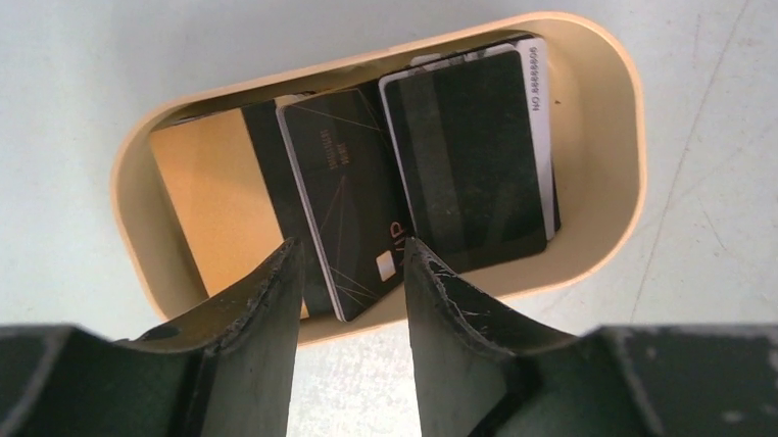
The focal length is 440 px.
Would the gripper, opening to 10 cm, be wide enough for the loose cards? (Y/N)
Y.
What horizontal direction, left or right, takes the loose cards to the tan dish seen at <626, 150> in this picture?
Right.
